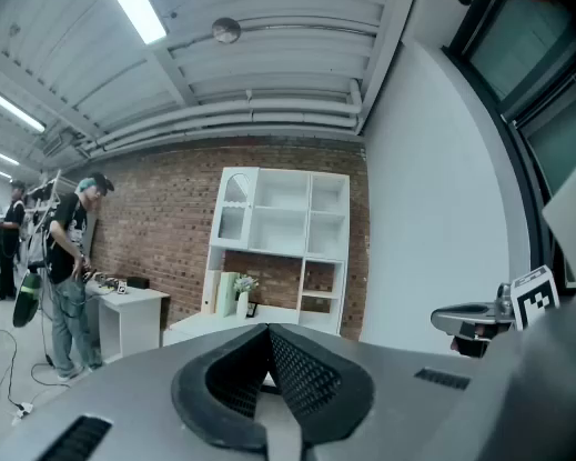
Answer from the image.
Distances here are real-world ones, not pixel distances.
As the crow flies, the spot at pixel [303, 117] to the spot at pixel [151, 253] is 2.07 meters.
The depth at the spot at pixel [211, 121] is 1.45 meters.
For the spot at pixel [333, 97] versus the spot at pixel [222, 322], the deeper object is the spot at pixel [333, 97].
